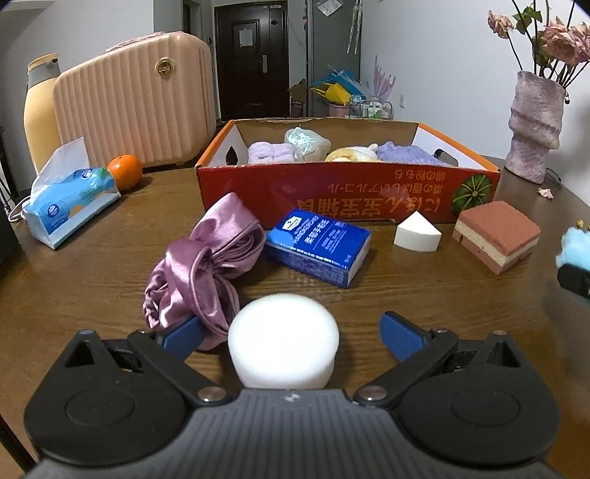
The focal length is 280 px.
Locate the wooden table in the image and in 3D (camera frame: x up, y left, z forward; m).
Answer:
(92,265), at (-0.020, 0.209, 0.231)

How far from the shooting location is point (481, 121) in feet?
2.73

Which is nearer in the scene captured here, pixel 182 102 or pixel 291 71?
pixel 182 102

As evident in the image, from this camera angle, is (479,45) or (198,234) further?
(479,45)

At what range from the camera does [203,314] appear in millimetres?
134

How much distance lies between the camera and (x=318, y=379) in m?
0.12

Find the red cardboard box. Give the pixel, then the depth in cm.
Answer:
(332, 192), 24.9 cm

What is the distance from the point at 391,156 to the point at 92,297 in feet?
1.32

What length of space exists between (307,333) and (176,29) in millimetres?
3446

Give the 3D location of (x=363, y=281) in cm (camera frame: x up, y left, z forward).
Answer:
(-2.8, -5.5, 21.4)

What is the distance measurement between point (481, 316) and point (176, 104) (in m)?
0.47

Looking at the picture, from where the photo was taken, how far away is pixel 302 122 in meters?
0.41

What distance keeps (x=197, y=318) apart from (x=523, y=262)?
312mm

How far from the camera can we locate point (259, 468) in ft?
0.12

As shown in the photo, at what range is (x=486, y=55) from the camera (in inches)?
26.69

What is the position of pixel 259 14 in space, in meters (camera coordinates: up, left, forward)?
(3.689, 0.547, 3.216)

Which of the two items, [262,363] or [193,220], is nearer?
[262,363]

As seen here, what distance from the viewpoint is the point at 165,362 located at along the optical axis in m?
0.07

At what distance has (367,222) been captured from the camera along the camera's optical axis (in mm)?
278
